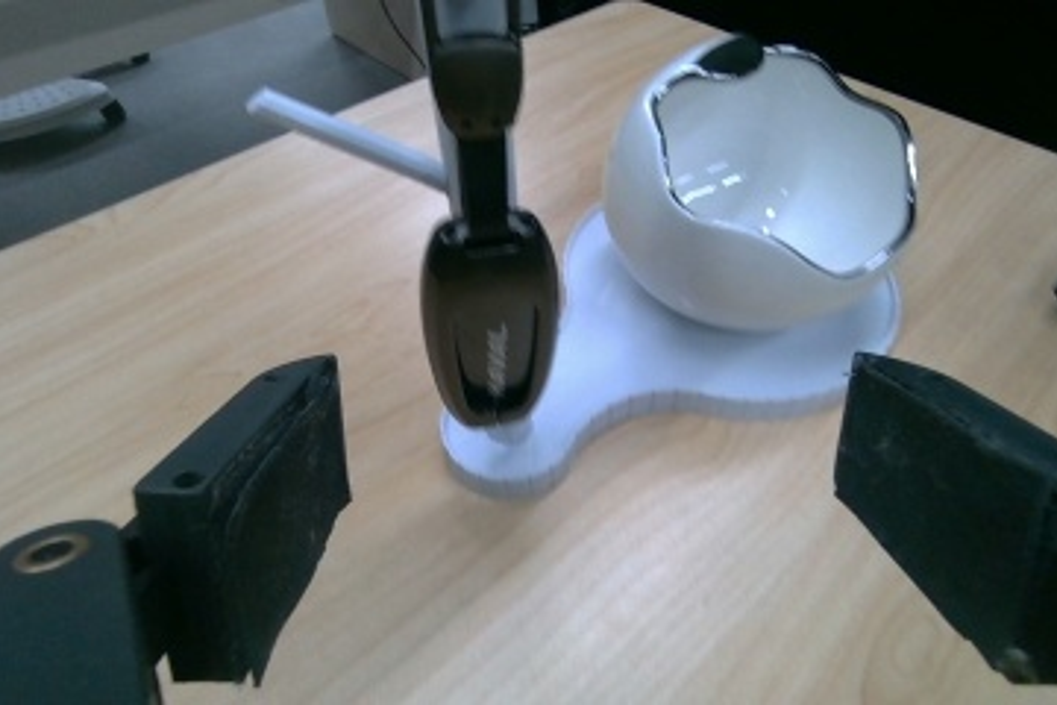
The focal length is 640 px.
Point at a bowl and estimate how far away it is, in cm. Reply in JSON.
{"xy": [761, 163], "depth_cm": 32.6}
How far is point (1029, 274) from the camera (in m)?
0.341
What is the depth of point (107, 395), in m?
0.302
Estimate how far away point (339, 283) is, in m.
0.349
